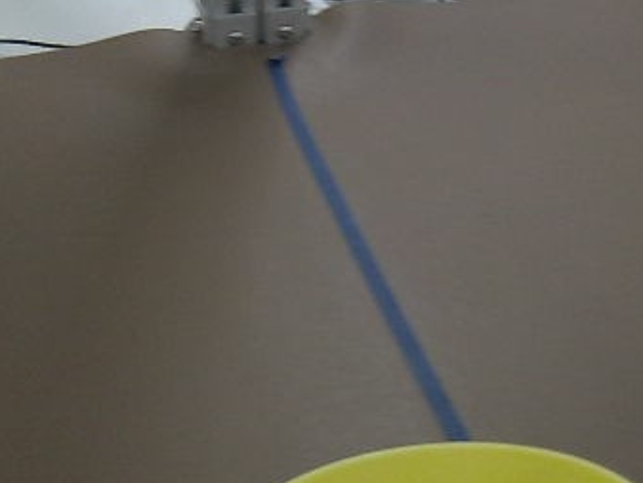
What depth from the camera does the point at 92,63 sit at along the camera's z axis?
54.4 cm

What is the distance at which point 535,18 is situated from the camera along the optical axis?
0.62m

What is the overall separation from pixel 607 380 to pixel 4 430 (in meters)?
0.26

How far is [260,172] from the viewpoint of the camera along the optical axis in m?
0.48

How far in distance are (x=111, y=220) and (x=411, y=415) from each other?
181mm

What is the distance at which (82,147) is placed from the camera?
0.49 m

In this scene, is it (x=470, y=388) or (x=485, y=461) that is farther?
(x=470, y=388)

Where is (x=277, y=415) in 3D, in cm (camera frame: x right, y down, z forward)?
(-1.8, 7.3, 37.4)

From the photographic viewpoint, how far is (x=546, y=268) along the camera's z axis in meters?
0.45

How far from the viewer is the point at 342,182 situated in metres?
0.48

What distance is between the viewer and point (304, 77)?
0.55 meters

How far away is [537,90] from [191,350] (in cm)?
29.4

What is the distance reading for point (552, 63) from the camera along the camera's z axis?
585mm

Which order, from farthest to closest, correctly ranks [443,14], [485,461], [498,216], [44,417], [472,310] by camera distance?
[443,14] → [498,216] → [472,310] → [44,417] → [485,461]

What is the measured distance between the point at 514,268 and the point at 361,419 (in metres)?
0.12

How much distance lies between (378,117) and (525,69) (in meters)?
0.12

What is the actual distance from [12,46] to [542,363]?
1.549 feet

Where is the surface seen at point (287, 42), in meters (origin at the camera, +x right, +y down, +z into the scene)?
(-0.021, -0.127, 0.577)

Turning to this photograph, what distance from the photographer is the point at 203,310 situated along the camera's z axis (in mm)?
413

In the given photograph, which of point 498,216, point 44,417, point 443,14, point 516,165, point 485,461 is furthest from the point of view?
point 443,14

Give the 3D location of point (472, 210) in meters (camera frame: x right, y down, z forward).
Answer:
(0.082, -0.017, 0.476)

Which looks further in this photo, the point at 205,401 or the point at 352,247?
the point at 352,247

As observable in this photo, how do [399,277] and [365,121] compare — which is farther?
[365,121]
